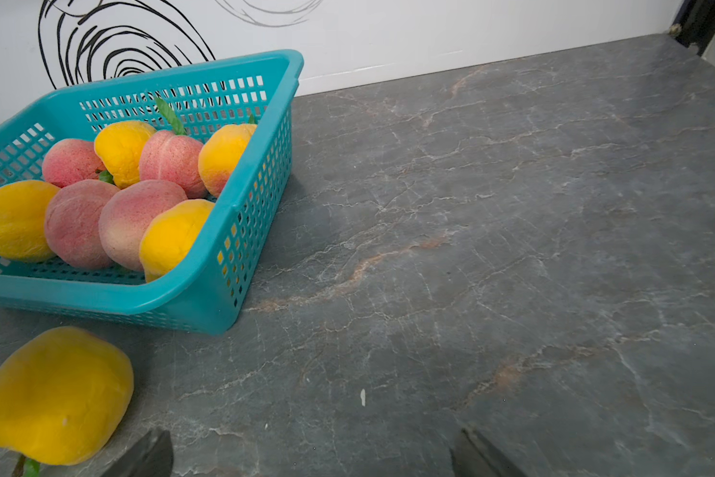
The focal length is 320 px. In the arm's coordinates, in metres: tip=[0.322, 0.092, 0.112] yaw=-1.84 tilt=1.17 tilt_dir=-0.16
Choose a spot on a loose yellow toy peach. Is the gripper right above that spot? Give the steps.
Loose yellow toy peach: at (54, 395)
Where the gripper would land: (373, 461)
Error right in the image ≈ -0.167 m
Error up in the image ≈ 0.025 m
Image right, in the arm's axes = (cos(yaw), sin(yaw)) = (cos(-1.84), sin(-1.84)) = (-0.266, -0.964)
Image up, in the arm's axes = (-sin(yaw), cos(yaw)) = (0.964, -0.266)
Move = error right · image right + error up · image up = -0.167 · (-0.266, -0.964) + 0.025 · (0.964, -0.266) = (0.069, 0.154) m
New position = tip + move = (0.322, 0.092) + (0.069, 0.154) = (0.391, 0.246) m
Length of the move = √(0.069² + 0.154²) = 0.169 m
Lined up (within 0.02 m)? 0.169 ≥ 0.02, so no
